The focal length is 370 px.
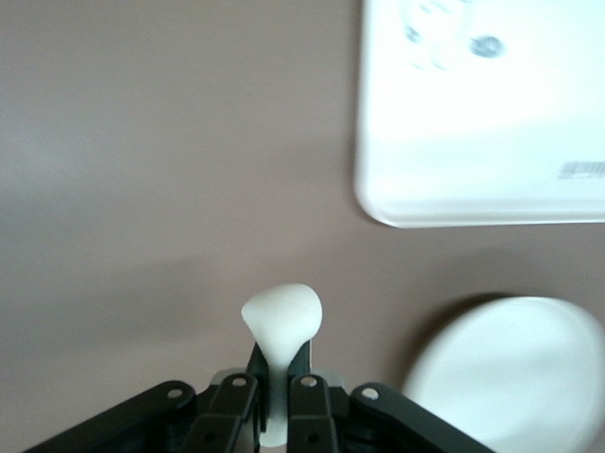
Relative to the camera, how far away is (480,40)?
0.269 meters

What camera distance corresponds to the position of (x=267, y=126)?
0.262 metres

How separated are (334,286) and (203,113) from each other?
163mm

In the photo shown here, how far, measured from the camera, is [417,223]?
29.1cm

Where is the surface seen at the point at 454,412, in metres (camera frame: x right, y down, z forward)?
(0.139, 0.170, 0.339)

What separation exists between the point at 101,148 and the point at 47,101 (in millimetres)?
42

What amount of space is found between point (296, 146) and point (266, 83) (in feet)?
0.159

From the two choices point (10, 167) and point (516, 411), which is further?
point (516, 411)

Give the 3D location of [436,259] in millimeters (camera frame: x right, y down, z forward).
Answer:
(110, 24, 307)

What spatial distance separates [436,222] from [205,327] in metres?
0.201

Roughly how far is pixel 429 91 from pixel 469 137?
0.049m

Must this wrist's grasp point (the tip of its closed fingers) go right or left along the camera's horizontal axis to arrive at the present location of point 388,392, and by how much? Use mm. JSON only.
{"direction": "right", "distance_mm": 36}

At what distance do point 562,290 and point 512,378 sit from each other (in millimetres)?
96

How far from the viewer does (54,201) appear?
0.248m

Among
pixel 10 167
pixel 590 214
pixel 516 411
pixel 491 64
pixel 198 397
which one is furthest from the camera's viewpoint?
pixel 516 411

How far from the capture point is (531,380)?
13.75 inches

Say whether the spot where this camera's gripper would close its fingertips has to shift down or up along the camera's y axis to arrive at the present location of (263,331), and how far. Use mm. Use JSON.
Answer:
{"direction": "up", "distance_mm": 24}

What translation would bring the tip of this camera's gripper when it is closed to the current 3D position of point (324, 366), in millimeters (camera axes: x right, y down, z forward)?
(27, 53, 144)

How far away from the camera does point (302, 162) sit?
0.891 ft

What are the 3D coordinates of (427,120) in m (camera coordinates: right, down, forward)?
(0.092, -0.083, 0.275)

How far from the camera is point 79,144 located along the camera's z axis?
244 mm

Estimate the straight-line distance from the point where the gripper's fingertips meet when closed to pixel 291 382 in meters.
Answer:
0.048

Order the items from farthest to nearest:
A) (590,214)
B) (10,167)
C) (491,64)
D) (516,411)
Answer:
(516,411) > (590,214) > (491,64) > (10,167)

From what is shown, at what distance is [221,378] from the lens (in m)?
0.128

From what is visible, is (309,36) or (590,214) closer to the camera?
(309,36)

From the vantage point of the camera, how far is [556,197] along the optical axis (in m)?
0.313
